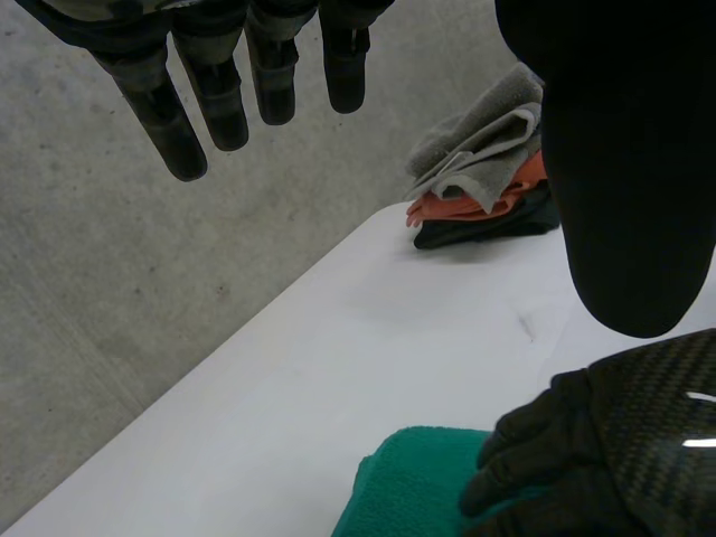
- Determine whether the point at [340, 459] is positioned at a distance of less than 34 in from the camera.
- yes
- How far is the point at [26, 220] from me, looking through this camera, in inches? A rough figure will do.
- approximately 22 in
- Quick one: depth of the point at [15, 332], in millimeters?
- approximately 554 mm
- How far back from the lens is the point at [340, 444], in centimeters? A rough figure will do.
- approximately 40 cm
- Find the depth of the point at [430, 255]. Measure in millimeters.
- approximately 662 mm
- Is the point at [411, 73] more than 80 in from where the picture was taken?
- no
